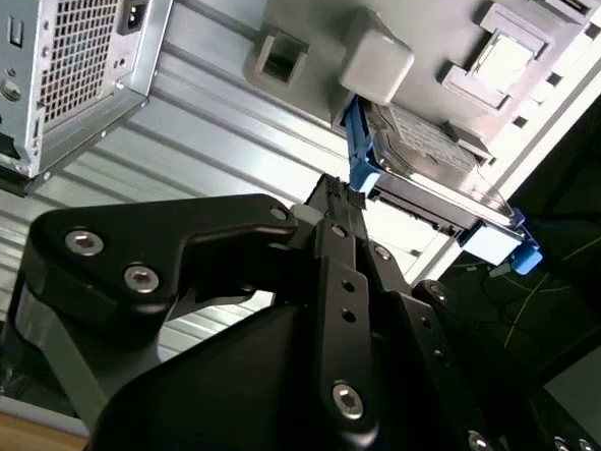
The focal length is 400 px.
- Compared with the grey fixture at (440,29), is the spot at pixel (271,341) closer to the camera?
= yes
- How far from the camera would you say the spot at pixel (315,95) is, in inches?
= 13.3
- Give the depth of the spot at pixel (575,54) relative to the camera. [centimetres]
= 31.2
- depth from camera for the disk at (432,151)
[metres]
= 0.263
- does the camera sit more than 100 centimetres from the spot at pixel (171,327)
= no
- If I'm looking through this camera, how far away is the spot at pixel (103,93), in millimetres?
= 290
